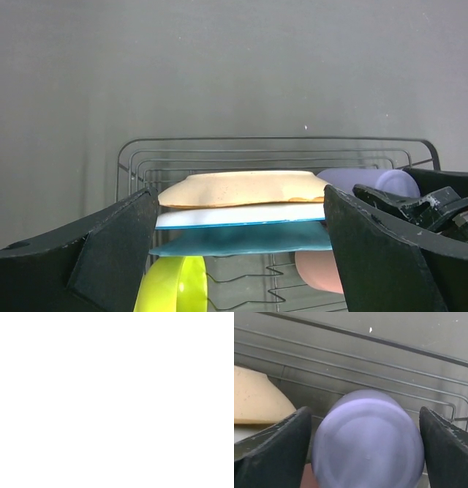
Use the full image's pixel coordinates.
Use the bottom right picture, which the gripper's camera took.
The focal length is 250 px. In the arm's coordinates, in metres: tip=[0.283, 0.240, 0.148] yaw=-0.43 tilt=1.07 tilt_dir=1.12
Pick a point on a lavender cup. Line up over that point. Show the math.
Lavender cup: at (368, 460)
Going straight down, the gripper lands at: (365, 413)
Offset right in the picture ≈ 0.002 m
Offset up in the picture ≈ -0.026 m
Picture right, in the arm's axes = (cos(yaw), sin(yaw)) = (cos(-0.43), sin(-0.43)) = (0.909, -0.417)
Picture up, in the arm's axes = (-sin(yaw), cos(yaw)) = (0.417, 0.909)
Move = offset right * picture right + offset up * picture up = 0.002 * (0.909, -0.417) + (-0.026) * (0.417, 0.909) = (-0.009, -0.024) m
Target = tip + move = (0.283, 0.240) + (-0.009, -0.024) = (0.274, 0.216) m
Distance to move = sqrt((-0.009)^2 + (-0.024)^2) = 0.026 m
Already lined up (within 0.02 m)? 0.026 >= 0.02, so no
